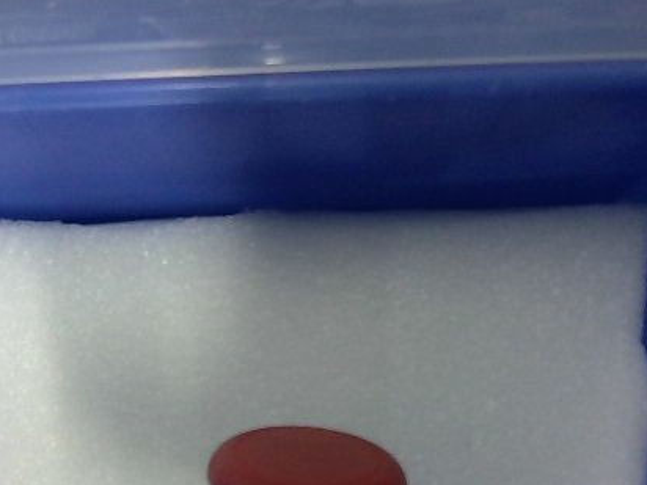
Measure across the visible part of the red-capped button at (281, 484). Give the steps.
Physical span ≈ 3.7 cm
Edges: (212, 484), (405, 484)
Apparent span = 405 − 212 = 193 px
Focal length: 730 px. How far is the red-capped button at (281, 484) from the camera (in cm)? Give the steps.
Depth = focal length × physical span ÷ apparent span = 730 × 3.7 ÷ 193 = 14.0 cm
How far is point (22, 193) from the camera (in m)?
0.193
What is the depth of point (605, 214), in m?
0.207
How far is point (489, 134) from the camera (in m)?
0.169
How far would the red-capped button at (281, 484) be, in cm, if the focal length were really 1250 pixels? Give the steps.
Depth = focal length × physical span ÷ apparent span = 1250 × 3.7 ÷ 193 = 24.0 cm
